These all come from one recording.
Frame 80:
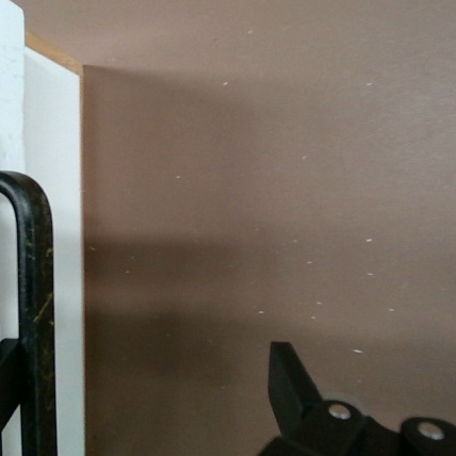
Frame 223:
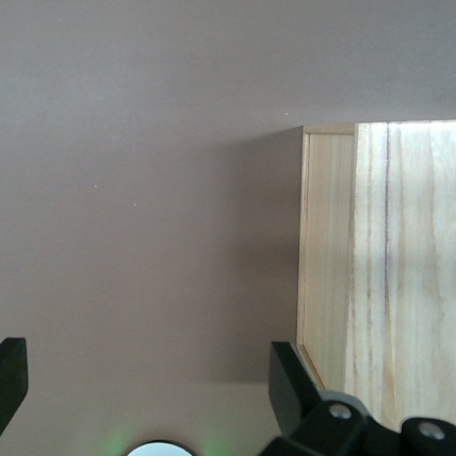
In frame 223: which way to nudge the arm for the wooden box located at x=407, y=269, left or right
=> Looks like right.
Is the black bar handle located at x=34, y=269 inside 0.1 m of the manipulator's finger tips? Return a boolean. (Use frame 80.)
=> True
